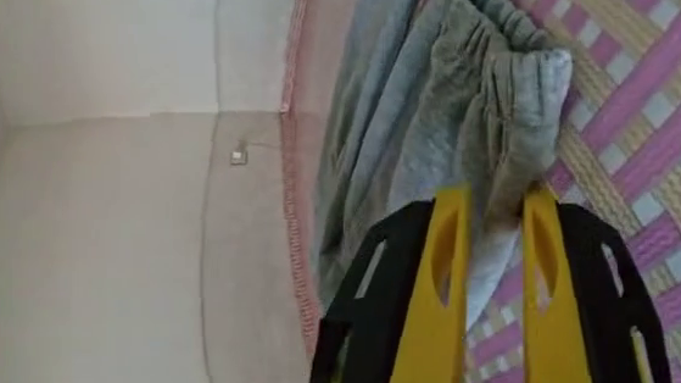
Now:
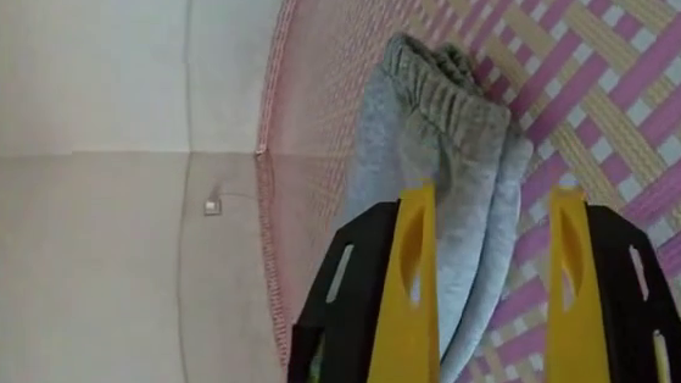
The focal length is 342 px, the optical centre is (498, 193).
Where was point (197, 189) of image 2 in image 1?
[225, 143]
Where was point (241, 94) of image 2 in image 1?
[267, 53]
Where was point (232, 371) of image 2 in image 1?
[248, 305]
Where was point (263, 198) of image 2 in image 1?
[286, 149]
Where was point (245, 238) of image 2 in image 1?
[268, 184]
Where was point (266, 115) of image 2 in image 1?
[289, 73]
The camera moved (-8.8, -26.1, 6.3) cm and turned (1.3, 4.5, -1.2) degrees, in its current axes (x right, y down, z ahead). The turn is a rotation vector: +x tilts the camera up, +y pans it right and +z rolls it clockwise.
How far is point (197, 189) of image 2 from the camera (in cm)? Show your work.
Match in image 1: (225, 143)
Lens distortion: too large to triangulate
Depth by eye ≈ 137.9 cm
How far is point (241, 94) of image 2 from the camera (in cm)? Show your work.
Match in image 1: (267, 53)
Lens distortion: too large to triangulate
Depth by eye ≈ 135.9 cm
